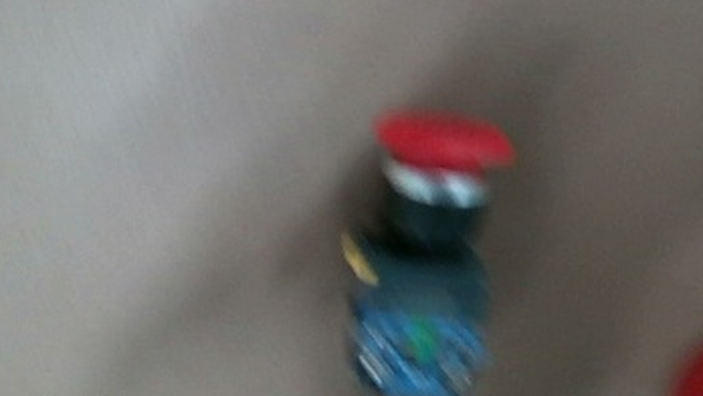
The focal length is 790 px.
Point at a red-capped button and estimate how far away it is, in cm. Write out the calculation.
Position in the image: (429, 140)
Edges: (377, 134), (513, 150)
Size in pixels = √((513 - 377)² + (150 - 134)²) = 137 px
True size ≈ 3.8 cm
Depth = focal length × true size / size in pixels = 790 × 3.8 / 137 = 21.9 cm
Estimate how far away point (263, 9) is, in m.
0.229
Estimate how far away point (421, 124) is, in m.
0.217
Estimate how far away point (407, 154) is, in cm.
21.1
